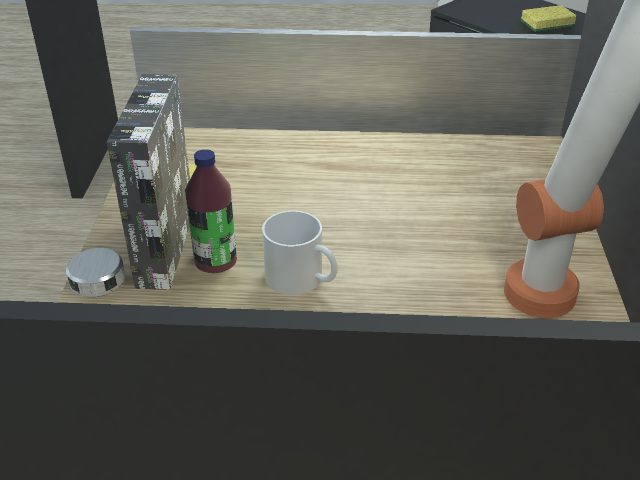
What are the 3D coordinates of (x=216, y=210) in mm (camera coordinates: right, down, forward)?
(-153, -44, 1176)

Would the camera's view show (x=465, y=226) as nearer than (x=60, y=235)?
Yes

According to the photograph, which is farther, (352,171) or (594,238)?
(352,171)

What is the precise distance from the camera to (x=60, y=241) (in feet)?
7.760

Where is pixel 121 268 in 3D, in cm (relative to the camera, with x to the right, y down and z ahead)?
(-30.3, 4.3, 121.1)

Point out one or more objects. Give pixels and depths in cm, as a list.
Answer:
- box (152, 179): 109.1 cm
- bottle (210, 216): 117.9 cm

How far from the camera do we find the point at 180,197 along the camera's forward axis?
4.153ft

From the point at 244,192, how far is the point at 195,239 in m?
0.231

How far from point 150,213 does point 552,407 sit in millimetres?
677

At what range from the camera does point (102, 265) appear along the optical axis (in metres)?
1.207

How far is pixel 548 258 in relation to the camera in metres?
1.119

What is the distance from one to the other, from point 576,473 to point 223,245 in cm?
68.2

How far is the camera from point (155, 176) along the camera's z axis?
1105mm

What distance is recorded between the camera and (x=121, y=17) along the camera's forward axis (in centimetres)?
372.8

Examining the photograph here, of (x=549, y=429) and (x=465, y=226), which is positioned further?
(x=465, y=226)

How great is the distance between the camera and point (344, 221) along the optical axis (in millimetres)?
1354

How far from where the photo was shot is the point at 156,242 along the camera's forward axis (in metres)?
1.159

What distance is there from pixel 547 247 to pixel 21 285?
62.71 inches
